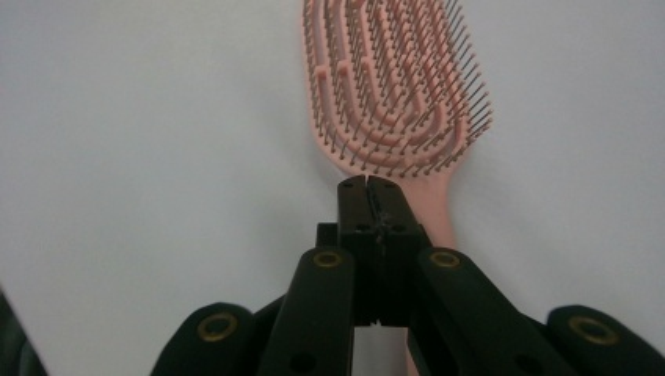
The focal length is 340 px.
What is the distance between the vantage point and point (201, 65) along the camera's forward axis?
0.527 feet

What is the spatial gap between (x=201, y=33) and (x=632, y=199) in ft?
0.709

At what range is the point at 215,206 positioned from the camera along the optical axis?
0.144 m

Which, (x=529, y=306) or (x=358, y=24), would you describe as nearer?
(x=529, y=306)

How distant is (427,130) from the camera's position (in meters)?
0.136

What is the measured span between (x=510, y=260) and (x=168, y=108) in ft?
0.540

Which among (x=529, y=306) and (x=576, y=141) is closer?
(x=529, y=306)

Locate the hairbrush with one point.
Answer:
(397, 86)

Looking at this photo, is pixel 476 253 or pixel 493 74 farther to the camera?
pixel 493 74

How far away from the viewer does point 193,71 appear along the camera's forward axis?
0.159 meters

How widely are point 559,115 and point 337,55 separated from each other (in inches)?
4.34

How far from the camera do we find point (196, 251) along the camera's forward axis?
13.9cm

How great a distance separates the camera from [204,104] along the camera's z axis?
6.12 inches

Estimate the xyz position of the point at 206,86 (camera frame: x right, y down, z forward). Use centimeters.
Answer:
(-5.8, -4.7, 15.8)

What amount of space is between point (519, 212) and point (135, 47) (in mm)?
193

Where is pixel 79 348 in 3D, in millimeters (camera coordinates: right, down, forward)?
(-95, 61, 128)

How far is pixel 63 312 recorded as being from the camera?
13.1 cm

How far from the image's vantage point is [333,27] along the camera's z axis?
0.164 m
